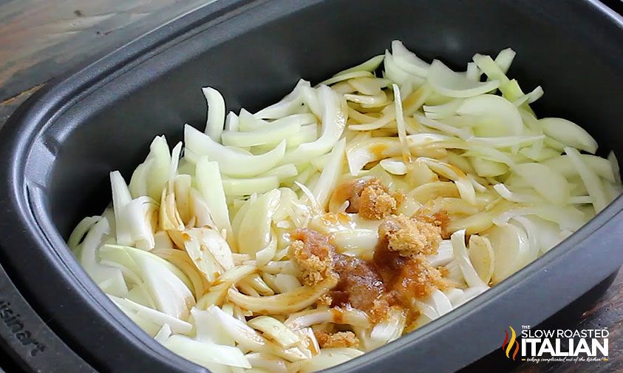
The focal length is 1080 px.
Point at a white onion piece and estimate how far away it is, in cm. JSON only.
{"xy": [231, 156], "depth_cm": 67.5}
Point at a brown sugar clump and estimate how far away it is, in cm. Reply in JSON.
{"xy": [367, 198], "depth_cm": 64.8}
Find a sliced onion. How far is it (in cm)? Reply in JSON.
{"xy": [283, 299], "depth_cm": 60.7}
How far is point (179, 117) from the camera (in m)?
0.686
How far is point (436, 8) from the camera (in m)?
0.715
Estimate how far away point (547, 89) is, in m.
0.706
